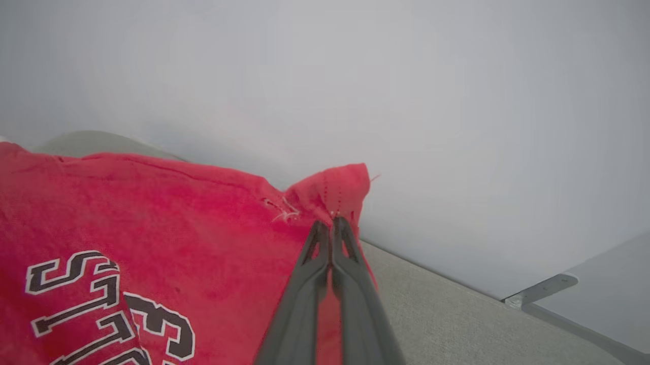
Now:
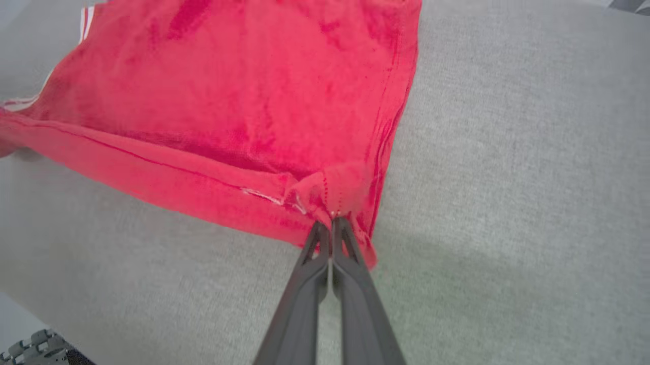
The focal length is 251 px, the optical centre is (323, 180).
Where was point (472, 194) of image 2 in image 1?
out of view
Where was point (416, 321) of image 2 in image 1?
out of view
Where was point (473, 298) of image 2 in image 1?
out of view
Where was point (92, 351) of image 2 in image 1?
out of view
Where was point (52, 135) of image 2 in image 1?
out of view
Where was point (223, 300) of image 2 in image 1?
out of view
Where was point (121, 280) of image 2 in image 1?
out of view
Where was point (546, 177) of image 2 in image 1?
out of view
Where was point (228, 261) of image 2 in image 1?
out of view
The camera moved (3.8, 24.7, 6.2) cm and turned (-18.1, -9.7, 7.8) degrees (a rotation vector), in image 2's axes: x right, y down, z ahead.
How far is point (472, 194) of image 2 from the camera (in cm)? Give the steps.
In image 1: out of view, so can't triangulate
Depth by eye ≈ 18.1 cm
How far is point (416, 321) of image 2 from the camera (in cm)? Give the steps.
In image 1: out of view, so can't triangulate
Depth by eye ≈ 16.4 cm
